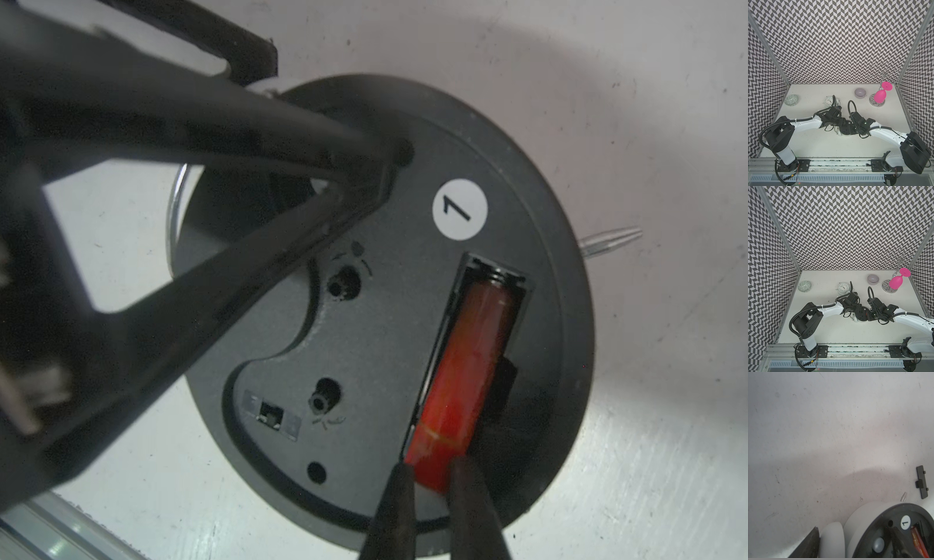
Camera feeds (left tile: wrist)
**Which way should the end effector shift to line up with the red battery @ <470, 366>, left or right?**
right

